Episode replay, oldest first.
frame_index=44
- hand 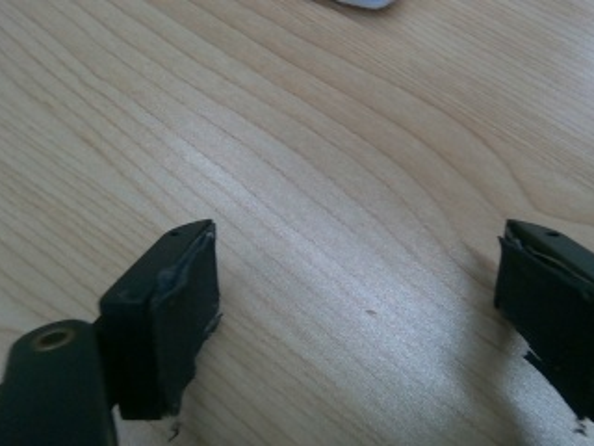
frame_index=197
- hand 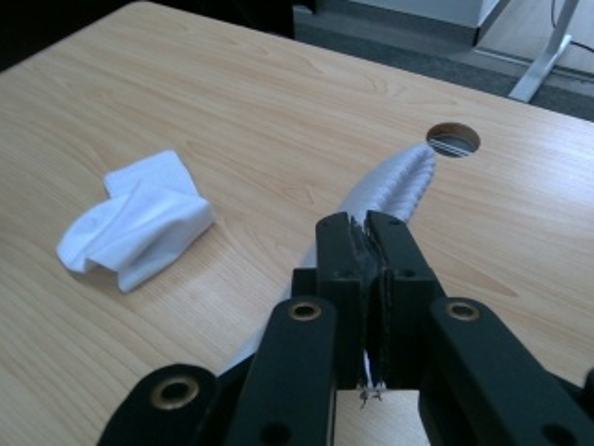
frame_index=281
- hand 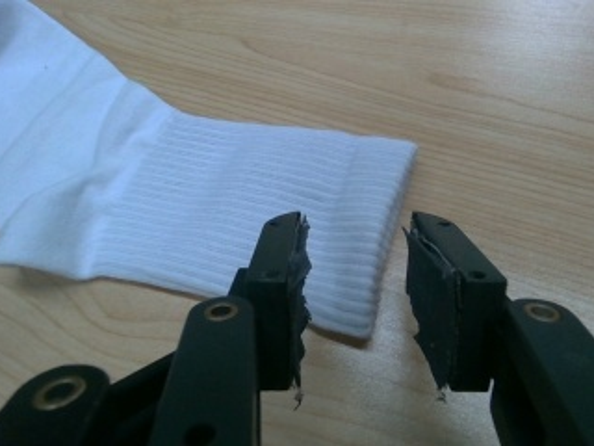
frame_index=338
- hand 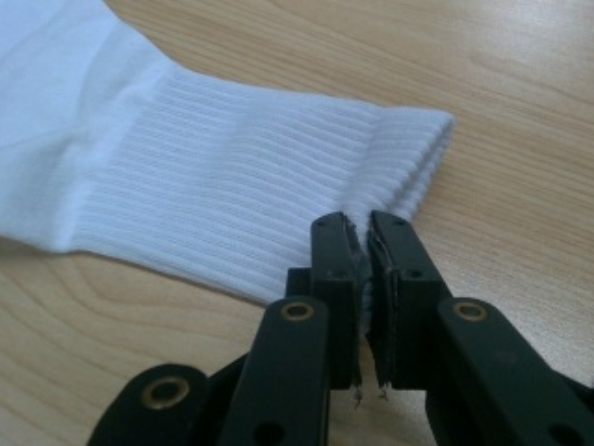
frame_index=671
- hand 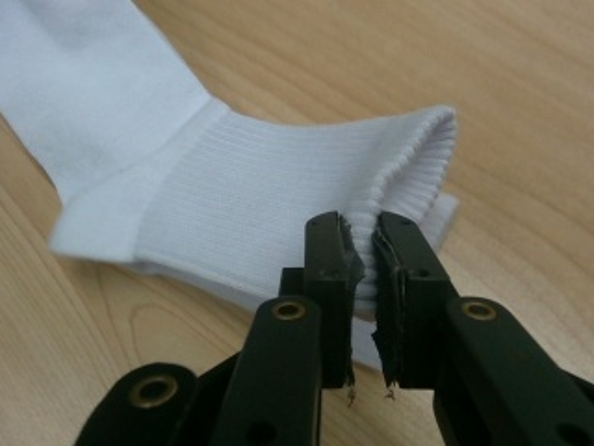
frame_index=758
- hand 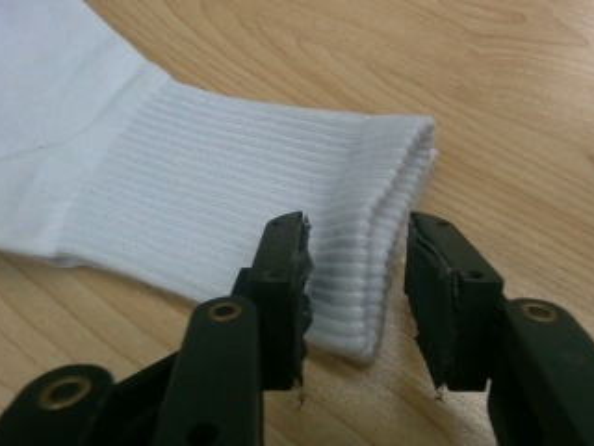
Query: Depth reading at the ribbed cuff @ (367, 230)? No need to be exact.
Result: About 9 cm.
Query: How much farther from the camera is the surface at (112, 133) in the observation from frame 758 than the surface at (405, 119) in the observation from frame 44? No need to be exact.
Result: 3 cm.
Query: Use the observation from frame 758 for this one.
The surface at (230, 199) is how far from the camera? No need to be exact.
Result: About 13 cm.
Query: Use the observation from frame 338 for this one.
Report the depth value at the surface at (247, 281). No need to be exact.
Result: About 12 cm.
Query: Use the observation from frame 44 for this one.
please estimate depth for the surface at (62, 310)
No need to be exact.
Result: About 11 cm.
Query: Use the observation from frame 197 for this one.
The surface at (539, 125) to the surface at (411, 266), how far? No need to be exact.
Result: About 37 cm.
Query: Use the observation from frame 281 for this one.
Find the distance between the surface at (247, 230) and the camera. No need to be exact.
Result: About 15 cm.
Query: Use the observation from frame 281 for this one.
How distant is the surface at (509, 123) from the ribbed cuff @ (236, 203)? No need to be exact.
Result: About 11 cm.
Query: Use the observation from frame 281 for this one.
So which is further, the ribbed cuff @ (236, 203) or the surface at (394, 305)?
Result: The ribbed cuff @ (236, 203).
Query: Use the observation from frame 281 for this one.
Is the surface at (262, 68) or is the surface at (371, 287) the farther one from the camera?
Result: The surface at (262, 68).
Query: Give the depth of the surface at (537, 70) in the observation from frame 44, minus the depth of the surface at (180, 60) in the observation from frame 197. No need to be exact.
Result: -38 cm.
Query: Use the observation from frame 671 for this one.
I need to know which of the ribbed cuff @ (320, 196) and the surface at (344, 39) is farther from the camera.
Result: The surface at (344, 39).
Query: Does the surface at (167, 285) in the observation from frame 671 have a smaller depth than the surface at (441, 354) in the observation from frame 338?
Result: No.
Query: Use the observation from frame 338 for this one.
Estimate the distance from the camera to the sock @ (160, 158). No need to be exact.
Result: About 14 cm.
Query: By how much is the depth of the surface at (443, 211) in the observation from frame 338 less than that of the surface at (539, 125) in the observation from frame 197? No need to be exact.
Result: 25 cm.
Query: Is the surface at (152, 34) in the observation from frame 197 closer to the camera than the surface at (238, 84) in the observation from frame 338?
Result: No.
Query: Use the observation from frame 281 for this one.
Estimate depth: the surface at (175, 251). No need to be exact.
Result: About 15 cm.
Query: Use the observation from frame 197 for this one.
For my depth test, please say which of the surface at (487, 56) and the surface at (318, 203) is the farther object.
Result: The surface at (487, 56).
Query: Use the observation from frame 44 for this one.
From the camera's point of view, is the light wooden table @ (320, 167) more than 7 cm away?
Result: Yes.
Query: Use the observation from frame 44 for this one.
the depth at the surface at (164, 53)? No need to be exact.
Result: About 14 cm.
